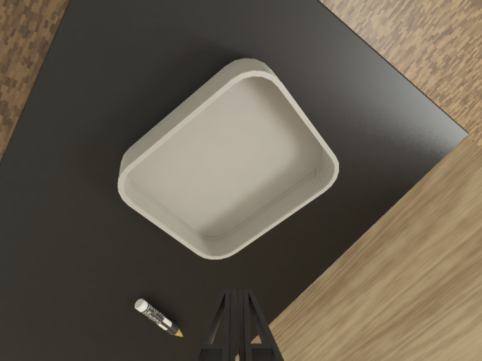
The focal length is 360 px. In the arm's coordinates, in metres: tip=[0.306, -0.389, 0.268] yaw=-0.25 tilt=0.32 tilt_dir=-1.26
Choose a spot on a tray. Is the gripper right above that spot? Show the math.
Tray: pixel (227, 162)
Spot straight below the gripper: (183, 45)
Offset right in the image ≈ 0.044 m
Offset up in the image ≈ -0.150 m
Image right, in the arm's axes = (cos(yaw), sin(yaw)) = (cos(-0.25), sin(-0.25)) = (0.969, -0.247)
Image up, in the arm's axes = (-sin(yaw), cos(yaw)) = (0.247, 0.969)
Move = offset right · image right + offset up · image up = 0.044 · (0.969, -0.247) + (-0.150) · (0.247, 0.969) = (0.006, -0.156) m
Goal = tip + move = (0.306, -0.389) + (0.006, -0.156) = (0.312, -0.545) m
Length of the move = √(0.006² + (-0.156)²) = 0.156 m
Lined up (within 0.02 m)? 0.156 ≥ 0.02, so no
